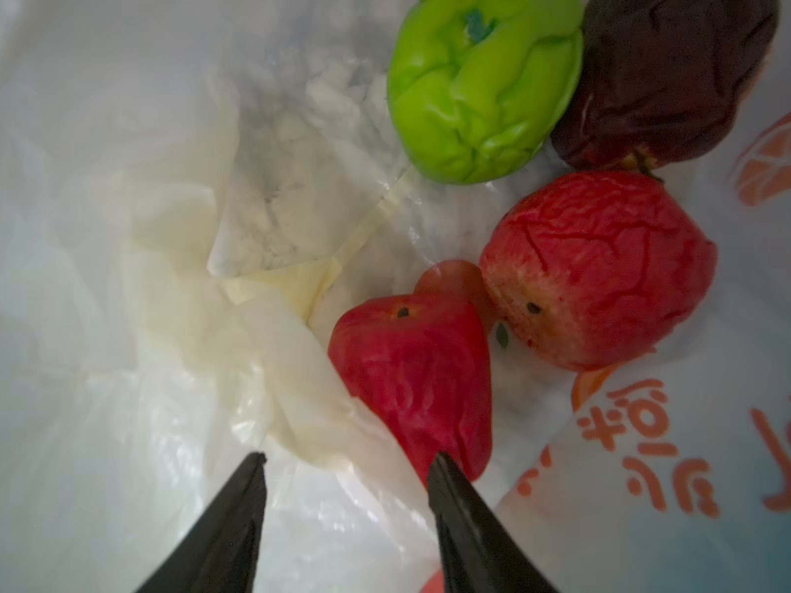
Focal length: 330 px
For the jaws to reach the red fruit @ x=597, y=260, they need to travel 0.084 meters right, 0.046 meters up and 0.042 meters forward.
